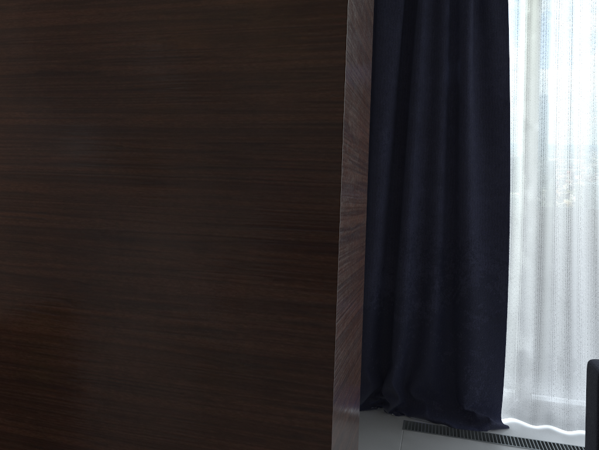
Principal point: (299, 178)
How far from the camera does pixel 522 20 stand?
273 cm

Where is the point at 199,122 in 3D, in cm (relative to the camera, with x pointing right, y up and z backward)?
(-25, 14, -129)

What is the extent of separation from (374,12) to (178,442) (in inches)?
93.2

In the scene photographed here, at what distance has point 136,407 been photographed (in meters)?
1.30

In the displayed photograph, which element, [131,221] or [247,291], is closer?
[247,291]

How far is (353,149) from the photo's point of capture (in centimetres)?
134

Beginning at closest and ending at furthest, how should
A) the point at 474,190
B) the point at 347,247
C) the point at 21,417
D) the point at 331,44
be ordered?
the point at 331,44
the point at 347,247
the point at 21,417
the point at 474,190

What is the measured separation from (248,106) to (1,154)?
0.74 m

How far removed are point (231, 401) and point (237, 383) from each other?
0.05 metres

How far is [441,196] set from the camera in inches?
106

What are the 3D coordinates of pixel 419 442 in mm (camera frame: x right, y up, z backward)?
(557, -1220, -2394)

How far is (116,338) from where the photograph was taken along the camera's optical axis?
1328mm

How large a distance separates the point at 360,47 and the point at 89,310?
3.30ft

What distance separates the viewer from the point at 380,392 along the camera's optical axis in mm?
2785

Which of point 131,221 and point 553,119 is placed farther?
point 553,119

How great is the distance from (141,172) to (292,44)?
0.50m

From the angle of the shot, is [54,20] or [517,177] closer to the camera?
[54,20]

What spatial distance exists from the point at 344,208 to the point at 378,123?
1.59m

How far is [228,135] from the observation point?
4.17 feet

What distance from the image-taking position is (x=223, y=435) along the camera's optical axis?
1.24 metres

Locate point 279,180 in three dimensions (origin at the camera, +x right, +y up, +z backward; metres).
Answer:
(-0.05, 0.00, -1.23)

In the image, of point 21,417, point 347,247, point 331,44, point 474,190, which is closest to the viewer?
point 331,44

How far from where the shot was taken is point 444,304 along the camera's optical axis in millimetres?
2733
